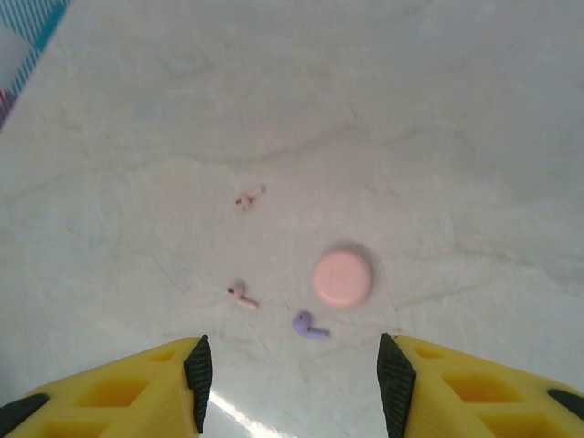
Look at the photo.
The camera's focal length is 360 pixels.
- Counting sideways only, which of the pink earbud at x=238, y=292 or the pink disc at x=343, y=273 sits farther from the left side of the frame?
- The pink disc
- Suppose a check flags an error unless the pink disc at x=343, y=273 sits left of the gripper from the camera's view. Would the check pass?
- No
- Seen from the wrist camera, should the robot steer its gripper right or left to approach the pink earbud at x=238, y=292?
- Left
